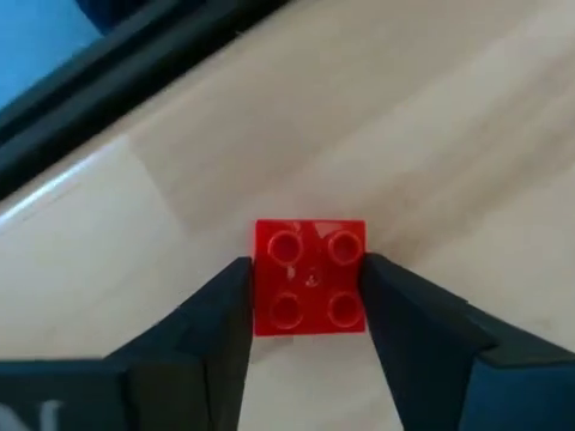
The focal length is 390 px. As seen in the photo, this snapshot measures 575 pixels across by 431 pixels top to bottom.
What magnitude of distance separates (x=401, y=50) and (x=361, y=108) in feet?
0.069

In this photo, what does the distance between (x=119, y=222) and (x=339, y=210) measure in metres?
0.071

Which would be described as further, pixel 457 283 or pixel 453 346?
pixel 457 283

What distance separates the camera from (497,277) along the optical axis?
115 millimetres

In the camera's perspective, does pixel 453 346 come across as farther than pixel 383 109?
No

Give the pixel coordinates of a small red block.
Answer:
(309,275)

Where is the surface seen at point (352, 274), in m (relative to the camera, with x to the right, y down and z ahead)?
(0.017, 0.016, 0.105)

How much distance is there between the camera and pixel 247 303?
0.291 feet

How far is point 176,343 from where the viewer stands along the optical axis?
61 millimetres

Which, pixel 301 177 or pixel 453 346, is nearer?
pixel 453 346

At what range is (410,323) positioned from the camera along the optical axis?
0.081 metres

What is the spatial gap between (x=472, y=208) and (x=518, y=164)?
1.8cm

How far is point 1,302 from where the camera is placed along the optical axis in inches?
5.02

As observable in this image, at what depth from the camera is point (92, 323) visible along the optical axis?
12.5 centimetres

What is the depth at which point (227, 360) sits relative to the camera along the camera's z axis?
0.072m

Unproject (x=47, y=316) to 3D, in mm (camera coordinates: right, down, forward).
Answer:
(-81, 34, 126)

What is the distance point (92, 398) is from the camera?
0.034 m
